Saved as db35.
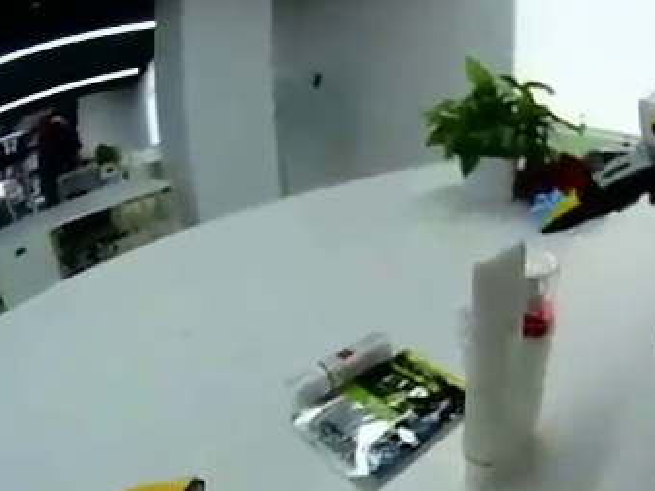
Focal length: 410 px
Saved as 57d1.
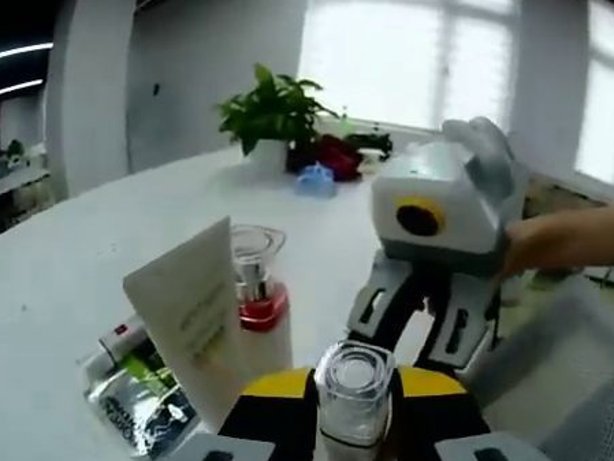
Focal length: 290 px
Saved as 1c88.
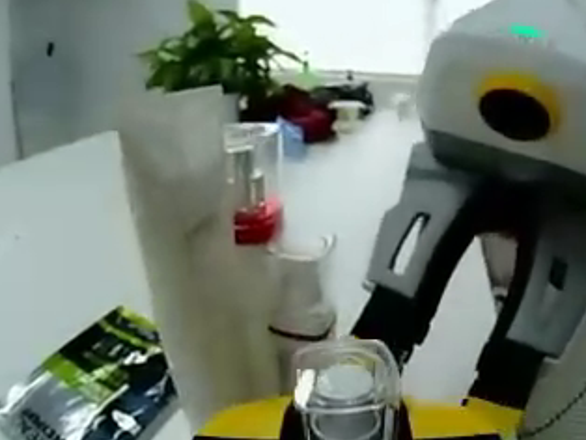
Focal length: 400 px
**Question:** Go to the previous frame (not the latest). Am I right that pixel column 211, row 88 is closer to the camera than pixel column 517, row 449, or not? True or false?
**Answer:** false

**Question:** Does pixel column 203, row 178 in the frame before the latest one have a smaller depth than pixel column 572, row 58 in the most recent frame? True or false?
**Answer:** false

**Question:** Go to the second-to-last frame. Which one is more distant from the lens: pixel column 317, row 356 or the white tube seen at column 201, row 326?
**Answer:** pixel column 317, row 356

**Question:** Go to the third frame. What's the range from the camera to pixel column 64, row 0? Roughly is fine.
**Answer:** 2.2 m

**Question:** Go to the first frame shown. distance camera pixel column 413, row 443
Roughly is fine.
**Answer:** 0.3 m

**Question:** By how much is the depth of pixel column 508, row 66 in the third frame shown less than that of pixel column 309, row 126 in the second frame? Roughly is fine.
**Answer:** 0.8 m

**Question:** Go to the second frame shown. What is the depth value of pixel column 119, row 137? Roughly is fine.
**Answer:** 2.3 m

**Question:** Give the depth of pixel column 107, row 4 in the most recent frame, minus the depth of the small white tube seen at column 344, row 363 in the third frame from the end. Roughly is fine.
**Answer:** 1.8 m

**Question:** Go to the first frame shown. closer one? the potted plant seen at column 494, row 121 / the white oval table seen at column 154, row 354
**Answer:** the white oval table

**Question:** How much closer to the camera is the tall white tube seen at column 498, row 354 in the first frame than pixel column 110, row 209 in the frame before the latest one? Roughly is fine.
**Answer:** 0.4 m

